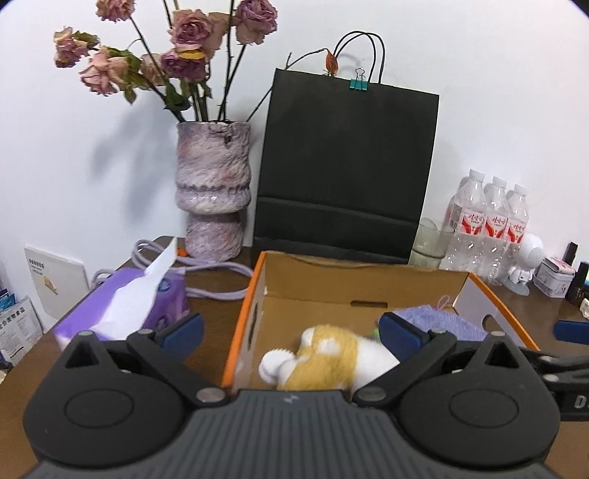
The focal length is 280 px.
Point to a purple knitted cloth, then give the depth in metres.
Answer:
[437, 320], 0.309 metres

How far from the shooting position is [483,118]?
415 millimetres

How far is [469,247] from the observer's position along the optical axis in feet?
1.549

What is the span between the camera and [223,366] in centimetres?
27.4

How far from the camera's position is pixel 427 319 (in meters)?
0.324

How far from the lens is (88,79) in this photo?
9.24 inches

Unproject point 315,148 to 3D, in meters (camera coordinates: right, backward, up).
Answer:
(0.034, -0.390, 0.147)

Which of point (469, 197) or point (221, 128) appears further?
point (469, 197)

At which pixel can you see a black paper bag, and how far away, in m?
(346, 165), 0.394 m

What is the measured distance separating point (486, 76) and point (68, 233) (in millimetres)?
1174

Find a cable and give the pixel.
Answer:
(215, 295)

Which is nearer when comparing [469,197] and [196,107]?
[196,107]

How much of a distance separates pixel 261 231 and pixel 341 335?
235 millimetres

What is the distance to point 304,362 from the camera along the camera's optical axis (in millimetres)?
224

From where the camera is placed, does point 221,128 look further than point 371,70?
No

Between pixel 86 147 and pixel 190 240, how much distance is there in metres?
0.435

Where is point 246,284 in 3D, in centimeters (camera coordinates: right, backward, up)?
(-7.2, -43.0, -5.8)

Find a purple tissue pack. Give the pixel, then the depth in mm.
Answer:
(124, 306), 215 mm

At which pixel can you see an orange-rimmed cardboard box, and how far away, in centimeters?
(353, 285), 39.2 centimeters

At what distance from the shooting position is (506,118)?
1.318ft

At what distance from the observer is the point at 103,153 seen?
0.540 meters

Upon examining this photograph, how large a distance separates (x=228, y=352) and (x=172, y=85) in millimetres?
410
